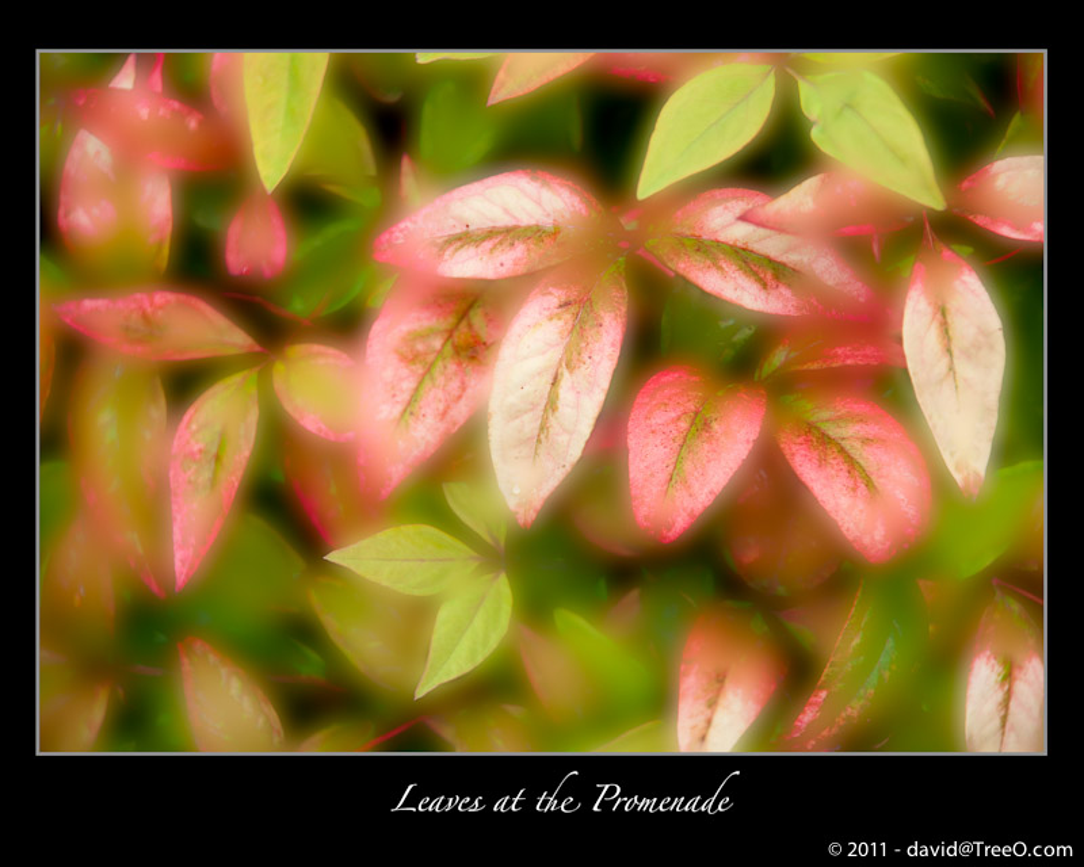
The span of the green leaf at (409, 560) along its longest direction is 3 centimetres.
The length of the leaf at (552, 382) is about 5 centimetres.
The length of the yellow-green leaf at (870, 132) is about 4 centimetres.
In reality, the yellow-green leaf at (870, 132) is 2 centimetres wide.
